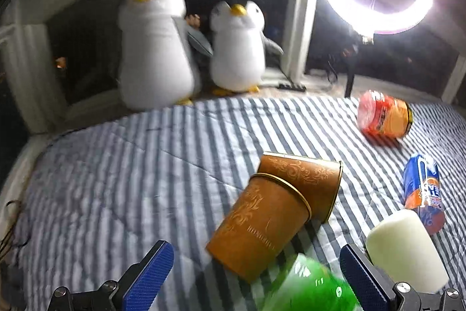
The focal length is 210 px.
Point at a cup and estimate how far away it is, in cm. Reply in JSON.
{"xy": [267, 214], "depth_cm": 17.0}
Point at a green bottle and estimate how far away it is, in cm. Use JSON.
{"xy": [308, 303], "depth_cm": 12.4}
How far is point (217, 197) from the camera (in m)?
0.248
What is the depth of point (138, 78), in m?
0.303
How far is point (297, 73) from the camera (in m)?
0.483
